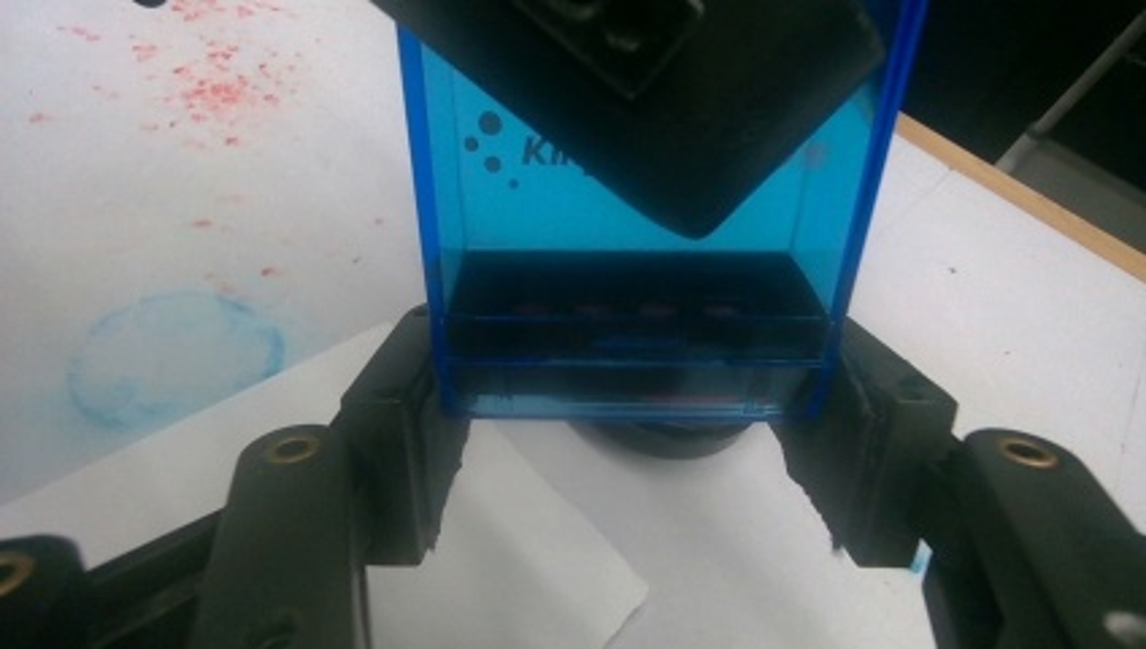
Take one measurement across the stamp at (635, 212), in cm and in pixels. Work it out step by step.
True size ~ 5.2 cm
Edges: (420, 212), (871, 212)
Apparent size = 871 - 420 = 451 px
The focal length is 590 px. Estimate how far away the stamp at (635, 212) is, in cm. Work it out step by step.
Depth = focal length * true size / apparent size = 590 * 5.2 / 451 = 6.8 cm
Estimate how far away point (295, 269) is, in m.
0.182
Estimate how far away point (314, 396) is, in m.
0.155
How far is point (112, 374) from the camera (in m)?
0.146
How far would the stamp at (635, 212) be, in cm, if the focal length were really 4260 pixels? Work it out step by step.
Depth = focal length * true size / apparent size = 4260 * 5.2 / 451 = 49.1 cm
